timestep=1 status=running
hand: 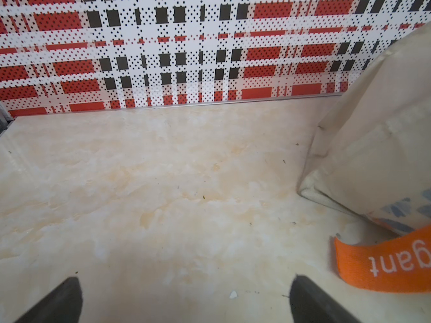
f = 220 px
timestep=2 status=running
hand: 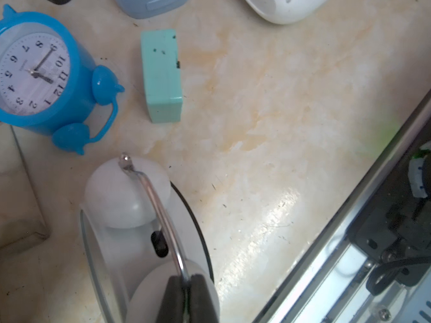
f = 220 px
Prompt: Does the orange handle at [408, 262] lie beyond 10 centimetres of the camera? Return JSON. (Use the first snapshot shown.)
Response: {"estimate": true}

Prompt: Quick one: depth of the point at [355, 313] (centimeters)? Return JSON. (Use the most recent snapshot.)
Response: {"estimate_cm": 23.2}

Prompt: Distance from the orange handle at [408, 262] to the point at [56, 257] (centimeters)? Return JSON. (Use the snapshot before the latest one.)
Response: {"estimate_cm": 29.0}

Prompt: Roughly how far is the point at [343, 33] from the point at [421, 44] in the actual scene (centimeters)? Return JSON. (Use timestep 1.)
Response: {"estimate_cm": 34.0}

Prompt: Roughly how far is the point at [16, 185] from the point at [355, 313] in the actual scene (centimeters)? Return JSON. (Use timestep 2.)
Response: {"estimate_cm": 36.9}

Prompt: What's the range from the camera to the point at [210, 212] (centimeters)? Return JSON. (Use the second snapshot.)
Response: {"estimate_cm": 22.6}

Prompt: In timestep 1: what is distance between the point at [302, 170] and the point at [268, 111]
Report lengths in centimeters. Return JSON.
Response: {"estimate_cm": 14.9}

